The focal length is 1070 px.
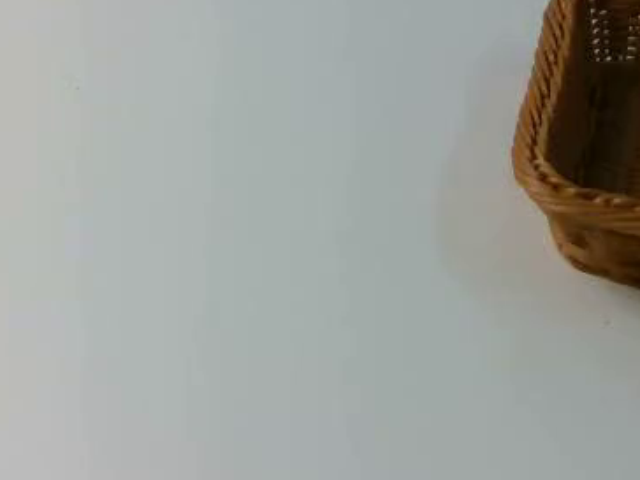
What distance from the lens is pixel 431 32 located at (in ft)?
2.22

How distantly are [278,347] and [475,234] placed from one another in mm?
123

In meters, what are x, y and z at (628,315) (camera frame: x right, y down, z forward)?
(0.144, 0.036, 0.520)

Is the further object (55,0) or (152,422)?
(55,0)

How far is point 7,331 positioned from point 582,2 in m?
0.35

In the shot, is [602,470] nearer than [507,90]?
Yes

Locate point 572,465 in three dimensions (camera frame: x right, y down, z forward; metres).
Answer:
(0.106, 0.095, 0.462)

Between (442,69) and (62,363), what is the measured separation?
294 mm

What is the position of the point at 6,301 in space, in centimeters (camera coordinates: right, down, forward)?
(-15.4, 3.0, 52.0)

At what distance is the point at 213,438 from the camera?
0.47 metres

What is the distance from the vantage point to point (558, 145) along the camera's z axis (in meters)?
0.54

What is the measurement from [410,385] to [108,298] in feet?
0.50

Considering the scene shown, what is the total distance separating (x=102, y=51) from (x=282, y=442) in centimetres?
30.7

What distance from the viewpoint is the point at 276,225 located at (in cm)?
55.8

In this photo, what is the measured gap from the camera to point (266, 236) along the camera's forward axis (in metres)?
0.55

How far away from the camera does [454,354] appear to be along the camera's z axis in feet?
1.65

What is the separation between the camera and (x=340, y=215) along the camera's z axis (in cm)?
56.5

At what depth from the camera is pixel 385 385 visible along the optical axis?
1.602ft

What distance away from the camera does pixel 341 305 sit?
522 millimetres

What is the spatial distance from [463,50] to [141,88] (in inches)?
7.66
